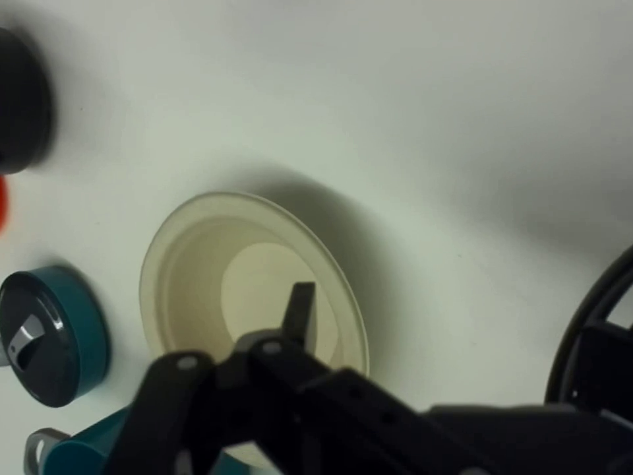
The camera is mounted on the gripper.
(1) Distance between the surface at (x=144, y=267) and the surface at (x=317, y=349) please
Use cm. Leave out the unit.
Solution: 11.7
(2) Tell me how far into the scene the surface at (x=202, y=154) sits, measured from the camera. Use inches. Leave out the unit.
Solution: 12.1
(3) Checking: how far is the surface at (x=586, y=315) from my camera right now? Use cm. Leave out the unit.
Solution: 14.8
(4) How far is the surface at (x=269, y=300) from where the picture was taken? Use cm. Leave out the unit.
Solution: 30.1
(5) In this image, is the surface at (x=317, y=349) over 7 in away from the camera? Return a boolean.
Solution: True
